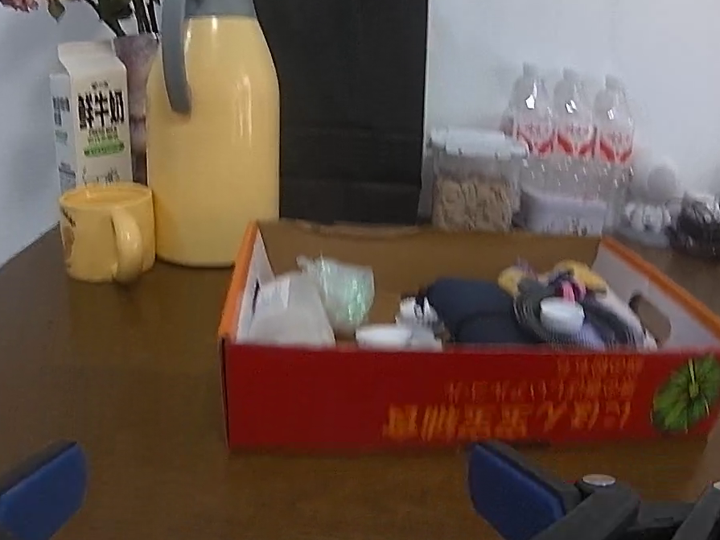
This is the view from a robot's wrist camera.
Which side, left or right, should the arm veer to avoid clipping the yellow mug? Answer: Right
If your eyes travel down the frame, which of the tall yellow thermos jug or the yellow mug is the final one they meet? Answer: The yellow mug
